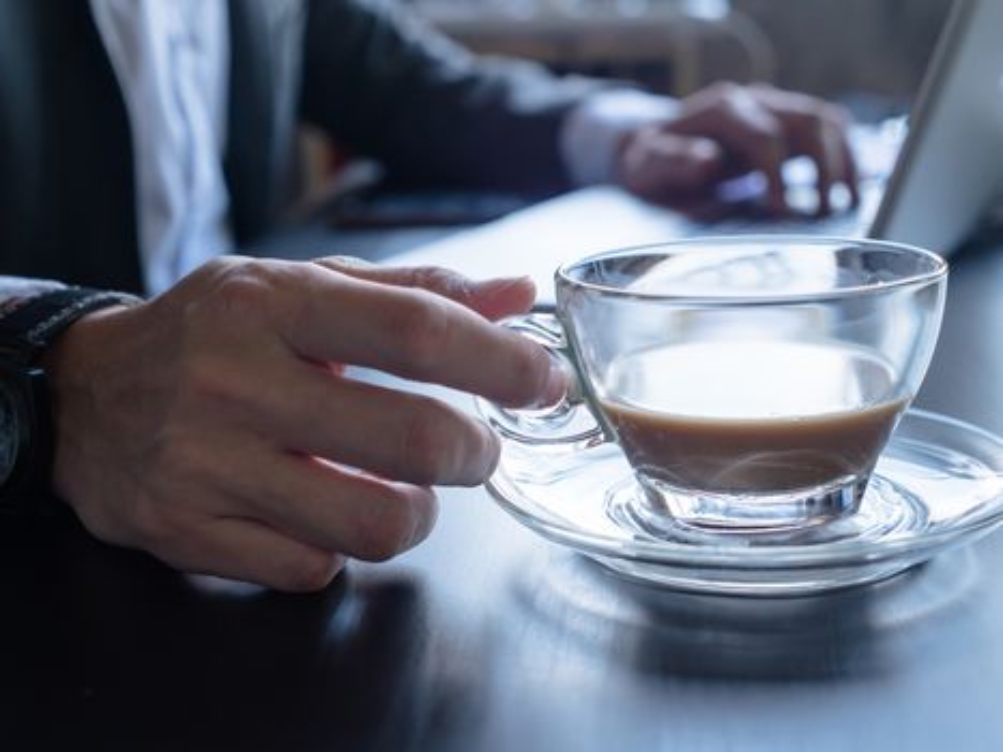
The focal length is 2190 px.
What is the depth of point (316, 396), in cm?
52.6
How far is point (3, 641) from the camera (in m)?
0.516
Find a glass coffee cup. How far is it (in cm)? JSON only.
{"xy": [739, 370], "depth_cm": 54.9}
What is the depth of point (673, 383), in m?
0.548
